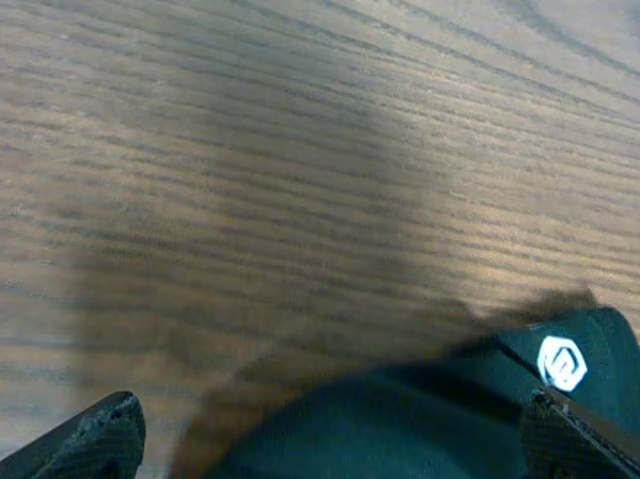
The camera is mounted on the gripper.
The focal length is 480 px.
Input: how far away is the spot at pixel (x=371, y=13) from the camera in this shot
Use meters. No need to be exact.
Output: 0.19 m.
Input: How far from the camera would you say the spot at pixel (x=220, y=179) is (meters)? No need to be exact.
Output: 0.16 m.
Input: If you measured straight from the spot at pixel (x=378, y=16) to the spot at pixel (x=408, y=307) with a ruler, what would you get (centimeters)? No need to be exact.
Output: 12 cm.
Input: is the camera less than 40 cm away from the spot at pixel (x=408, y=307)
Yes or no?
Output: Yes.
